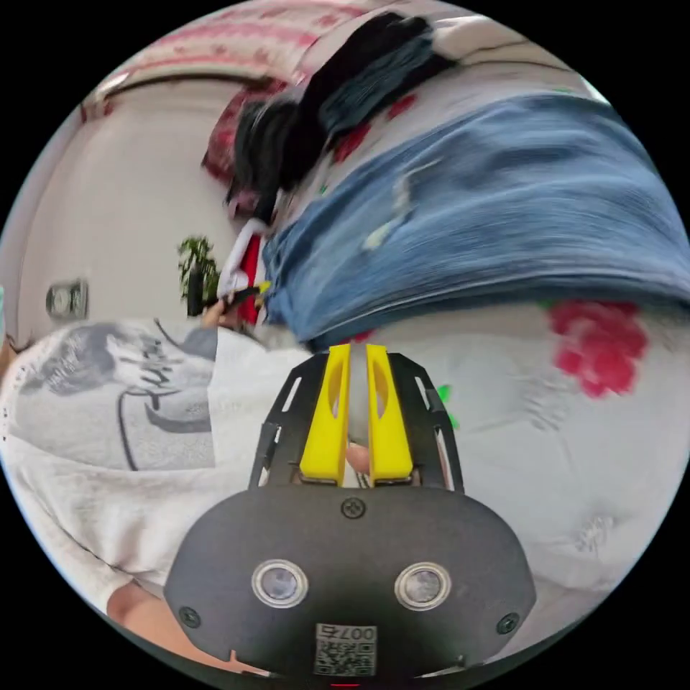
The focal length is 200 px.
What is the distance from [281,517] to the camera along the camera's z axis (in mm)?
41

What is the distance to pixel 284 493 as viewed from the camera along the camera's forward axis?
1.84 inches

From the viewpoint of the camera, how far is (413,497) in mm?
44

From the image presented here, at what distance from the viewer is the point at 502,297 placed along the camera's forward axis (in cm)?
13.7

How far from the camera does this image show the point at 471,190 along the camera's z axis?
130 mm

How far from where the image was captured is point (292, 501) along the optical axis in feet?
0.148
